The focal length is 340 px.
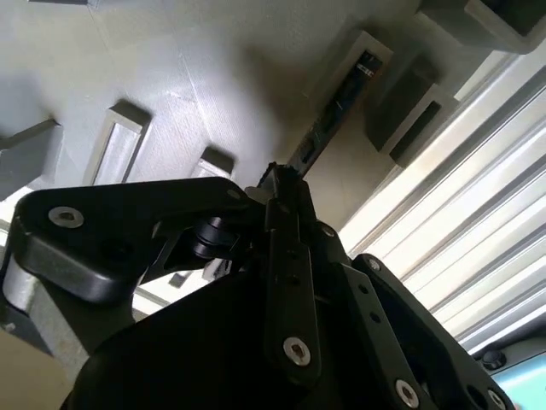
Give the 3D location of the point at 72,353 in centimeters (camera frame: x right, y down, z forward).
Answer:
(-3.7, 2.7, 6.2)

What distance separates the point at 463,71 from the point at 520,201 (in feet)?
0.298

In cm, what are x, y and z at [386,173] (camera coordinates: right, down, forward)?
(6.1, -1.6, 17.9)

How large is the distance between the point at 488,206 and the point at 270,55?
15.1cm

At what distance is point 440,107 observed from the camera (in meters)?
0.140

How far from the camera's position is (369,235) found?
8.19 inches

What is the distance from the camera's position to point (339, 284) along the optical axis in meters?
0.092

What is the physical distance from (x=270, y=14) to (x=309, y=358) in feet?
0.446

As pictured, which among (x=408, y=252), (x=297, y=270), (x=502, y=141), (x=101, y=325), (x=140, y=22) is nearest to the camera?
(x=101, y=325)

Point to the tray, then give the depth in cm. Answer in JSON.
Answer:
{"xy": [171, 69], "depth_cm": 15.5}

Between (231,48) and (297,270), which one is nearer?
(297,270)

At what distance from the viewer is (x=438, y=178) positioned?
0.187 metres

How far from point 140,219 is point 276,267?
0.116ft

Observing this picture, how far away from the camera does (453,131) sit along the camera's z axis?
174 mm

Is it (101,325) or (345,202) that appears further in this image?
(345,202)

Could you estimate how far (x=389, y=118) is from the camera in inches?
6.27

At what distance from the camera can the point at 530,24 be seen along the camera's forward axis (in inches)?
4.47

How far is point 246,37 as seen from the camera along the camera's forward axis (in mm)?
147
